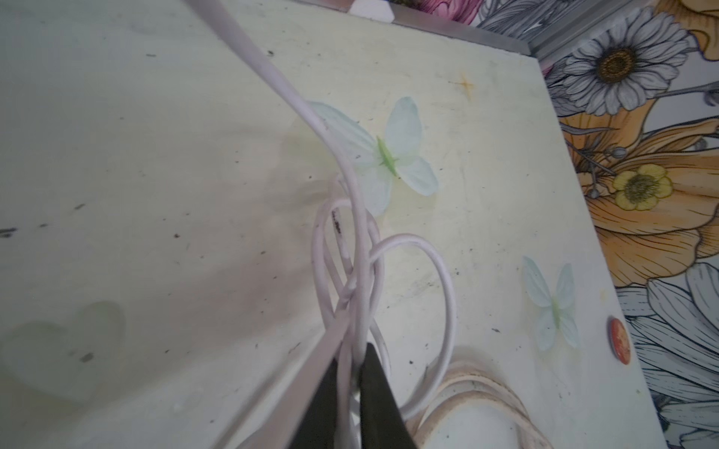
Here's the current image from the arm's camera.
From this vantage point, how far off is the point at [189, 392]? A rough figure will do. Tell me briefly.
The camera sees the point at [189, 392] at a depth of 11 centimetres.

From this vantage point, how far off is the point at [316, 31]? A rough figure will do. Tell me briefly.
The camera sees the point at [316, 31] at a depth of 18 centimetres.

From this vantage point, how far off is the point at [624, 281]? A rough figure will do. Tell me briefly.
The camera sees the point at [624, 281] at a depth of 40 centimetres.

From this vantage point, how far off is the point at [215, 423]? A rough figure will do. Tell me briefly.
The camera sees the point at [215, 423] at a depth of 11 centimetres.

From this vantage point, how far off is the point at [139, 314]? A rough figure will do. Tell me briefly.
The camera sees the point at [139, 314] at a depth of 11 centimetres.

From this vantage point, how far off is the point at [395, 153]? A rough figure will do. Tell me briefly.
The camera sees the point at [395, 153] at a depth of 20 centimetres.

